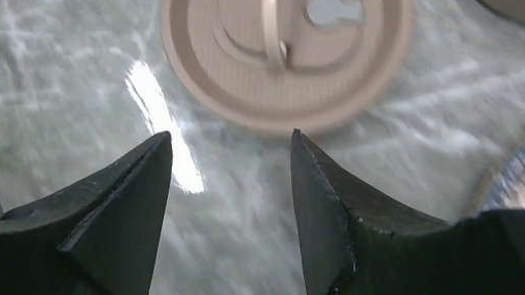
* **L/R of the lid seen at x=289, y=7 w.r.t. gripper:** right
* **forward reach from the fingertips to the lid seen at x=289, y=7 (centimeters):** 6.6
